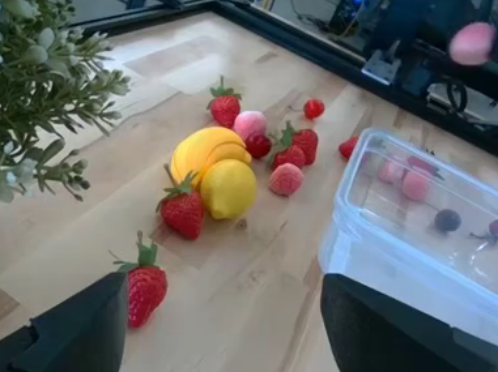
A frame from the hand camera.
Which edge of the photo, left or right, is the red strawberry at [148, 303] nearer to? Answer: left
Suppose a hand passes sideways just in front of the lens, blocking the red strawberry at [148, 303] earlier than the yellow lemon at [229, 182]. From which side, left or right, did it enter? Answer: left
